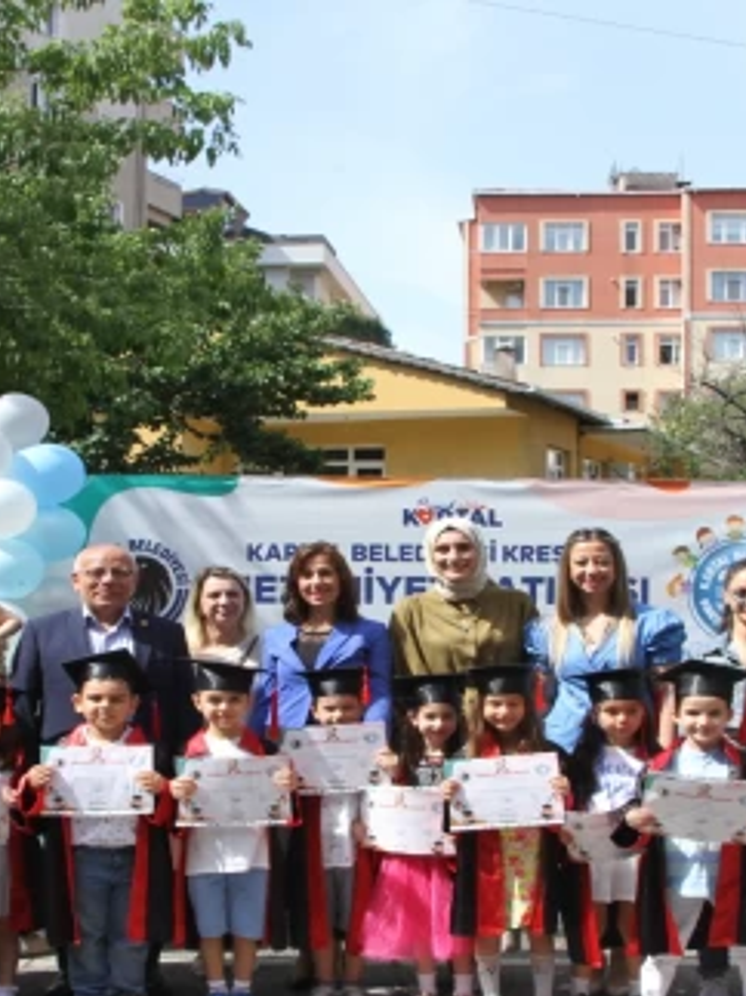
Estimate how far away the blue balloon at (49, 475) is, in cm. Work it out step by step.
Edges: (11, 476), (87, 476)
True size ≈ 35.4 cm
Size in the image = 87 - 11 = 76 px
Focal length ≈ 1720 px
Distance from the camera = focal length * true size / size in the image = 1720 * 35.4 / 76 = 801.2 cm
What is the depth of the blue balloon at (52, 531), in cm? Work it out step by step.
Edges: (38, 511), (81, 548)
True size ≈ 26.3 cm
Size in the image = sqrt((81 - 38)^2 + (548 - 511)^2) = 57 px
Distance from the camera = focal length * true size / size in the image = 1720 * 26.3 / 57 = 793.6 cm
